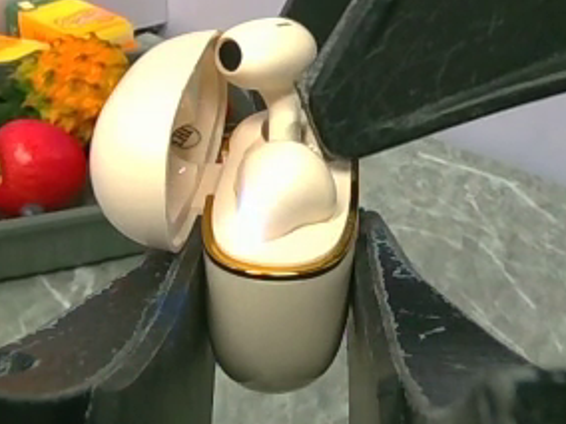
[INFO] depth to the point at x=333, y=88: 119 millimeters
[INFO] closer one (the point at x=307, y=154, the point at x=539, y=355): the point at x=307, y=154
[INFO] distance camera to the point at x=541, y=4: 120 millimeters
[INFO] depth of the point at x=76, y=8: 838 millimeters
